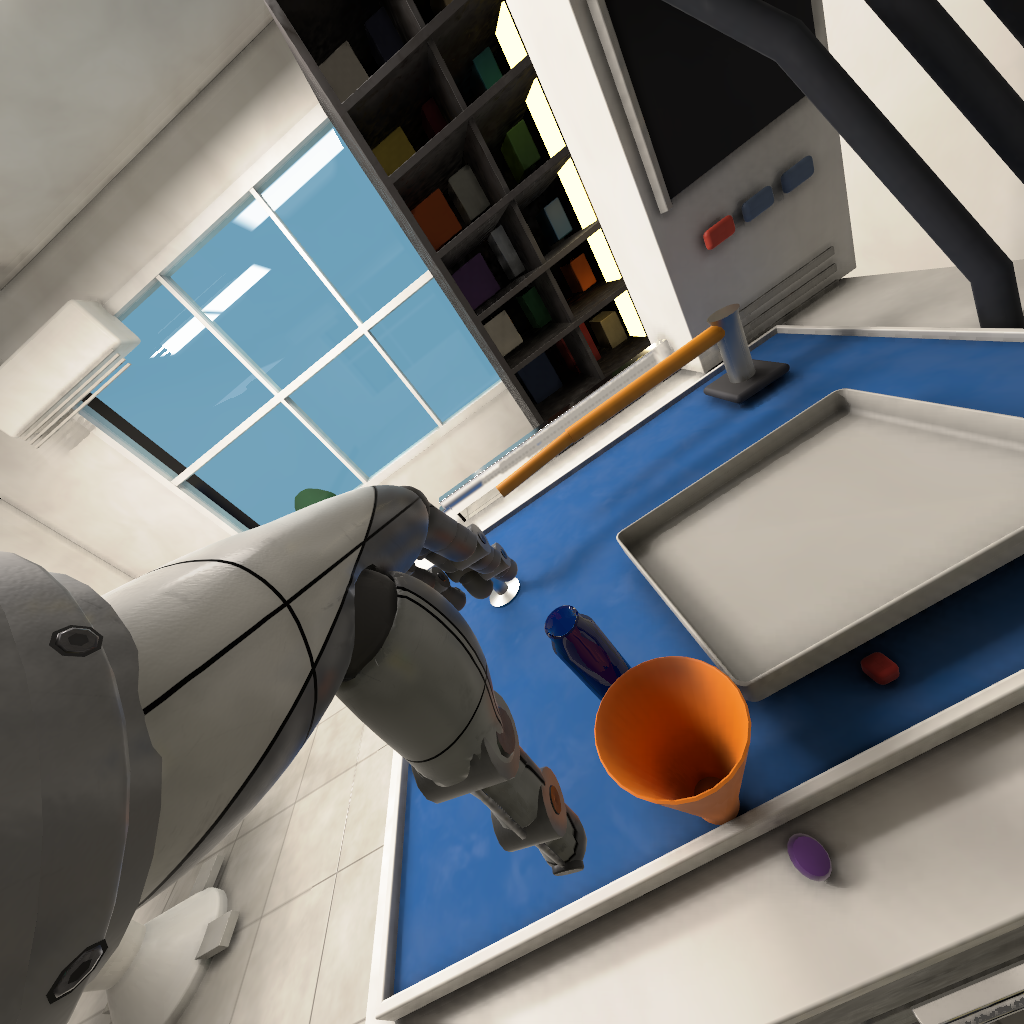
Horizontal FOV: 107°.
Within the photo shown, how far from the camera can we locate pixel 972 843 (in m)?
0.208

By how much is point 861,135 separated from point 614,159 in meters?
0.317

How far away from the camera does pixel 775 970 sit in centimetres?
21.5

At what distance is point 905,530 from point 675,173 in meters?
0.593

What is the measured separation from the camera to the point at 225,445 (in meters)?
2.896

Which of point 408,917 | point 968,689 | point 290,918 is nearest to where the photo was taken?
point 968,689

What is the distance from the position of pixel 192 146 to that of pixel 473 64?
1.688m

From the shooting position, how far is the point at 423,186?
77.78 inches

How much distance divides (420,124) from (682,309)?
2394 mm

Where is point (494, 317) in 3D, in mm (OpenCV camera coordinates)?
(-109, -1207, 2329)

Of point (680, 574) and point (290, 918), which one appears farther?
point (290, 918)

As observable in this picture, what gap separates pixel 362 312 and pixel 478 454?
1.424 metres

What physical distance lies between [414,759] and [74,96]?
3.170m

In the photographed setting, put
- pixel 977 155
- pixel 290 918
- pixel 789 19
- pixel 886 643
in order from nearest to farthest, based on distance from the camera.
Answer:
1. pixel 886 643
2. pixel 789 19
3. pixel 977 155
4. pixel 290 918

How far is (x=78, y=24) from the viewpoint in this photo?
4.883ft

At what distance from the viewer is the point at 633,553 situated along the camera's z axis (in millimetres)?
456

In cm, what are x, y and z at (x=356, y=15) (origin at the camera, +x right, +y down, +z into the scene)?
(-69.8, -222.8, 168.5)

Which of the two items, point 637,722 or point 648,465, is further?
point 648,465

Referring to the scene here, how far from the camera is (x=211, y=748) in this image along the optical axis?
0.155 ft

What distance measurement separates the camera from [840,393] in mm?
420

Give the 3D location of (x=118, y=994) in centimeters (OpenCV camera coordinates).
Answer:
(-143.0, 175.4, 136.4)

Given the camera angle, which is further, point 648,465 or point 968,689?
point 648,465

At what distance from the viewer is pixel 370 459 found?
3480 mm
